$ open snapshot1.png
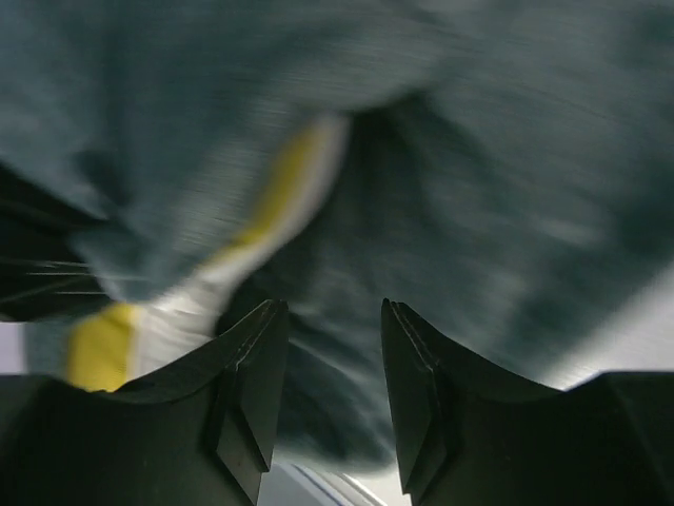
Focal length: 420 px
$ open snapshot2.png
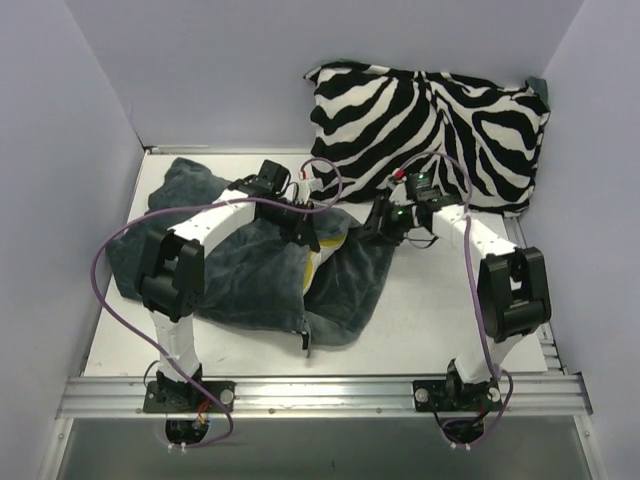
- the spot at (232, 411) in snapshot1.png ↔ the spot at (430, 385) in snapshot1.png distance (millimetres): 37
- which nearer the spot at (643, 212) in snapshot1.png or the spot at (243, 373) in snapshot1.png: spot at (243, 373) in snapshot1.png
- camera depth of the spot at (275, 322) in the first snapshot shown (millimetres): 125
